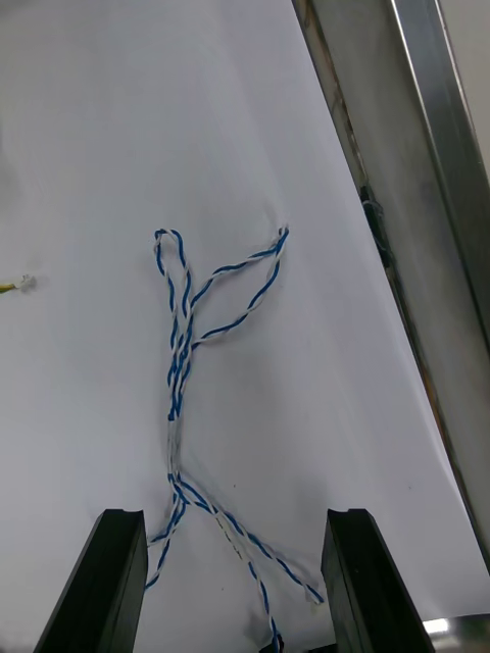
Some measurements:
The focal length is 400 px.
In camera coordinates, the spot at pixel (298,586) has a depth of 153 mm.
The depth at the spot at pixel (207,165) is 131 mm.
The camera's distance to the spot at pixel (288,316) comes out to 138 mm.
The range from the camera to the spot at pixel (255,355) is 141 mm.
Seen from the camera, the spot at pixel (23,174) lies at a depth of 134 mm.
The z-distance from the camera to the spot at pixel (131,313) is 140 mm.
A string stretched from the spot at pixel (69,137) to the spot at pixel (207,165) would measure 46 mm.
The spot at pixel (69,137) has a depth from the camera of 131 mm.
